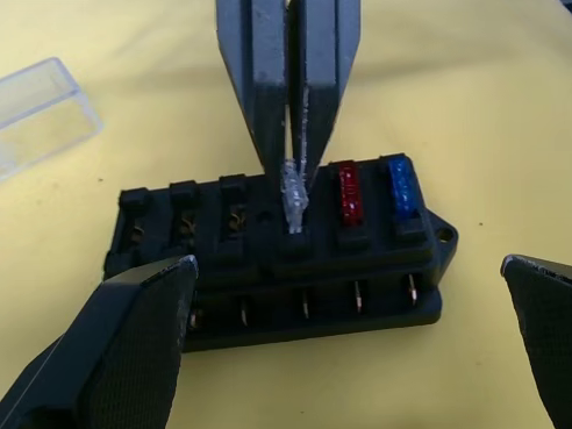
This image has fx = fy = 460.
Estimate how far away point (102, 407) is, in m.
0.06
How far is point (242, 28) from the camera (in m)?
0.10
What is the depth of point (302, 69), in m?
0.11
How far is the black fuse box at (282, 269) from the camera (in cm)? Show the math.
Real span ≈ 4.2 cm
Endpoints: (274, 198), (291, 340)
Span in pixels = √((291 − 274)² + (340 − 198)²) = 143 px
Depth = focal length × real span / span in pixels = 460 × 4.2 / 143 = 13.5 cm
